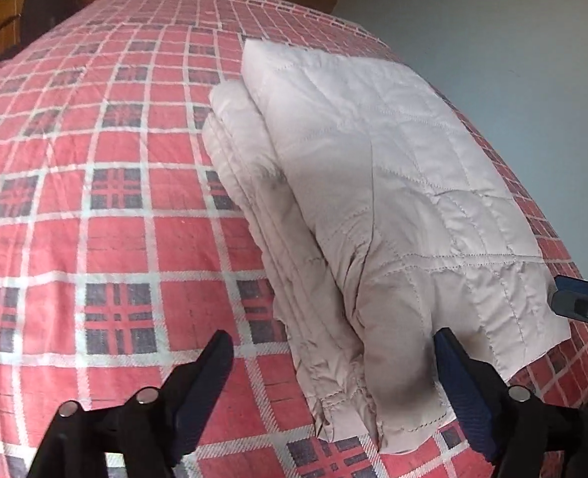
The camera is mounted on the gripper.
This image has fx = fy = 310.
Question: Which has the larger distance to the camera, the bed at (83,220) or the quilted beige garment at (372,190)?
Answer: The bed

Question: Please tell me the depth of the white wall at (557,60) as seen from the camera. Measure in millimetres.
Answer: 644 mm

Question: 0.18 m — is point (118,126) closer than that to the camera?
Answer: No

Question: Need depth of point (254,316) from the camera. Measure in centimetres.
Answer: 17.6 cm

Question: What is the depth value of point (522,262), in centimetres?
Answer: 15.7 cm

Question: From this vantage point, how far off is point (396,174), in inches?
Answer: 6.3 in

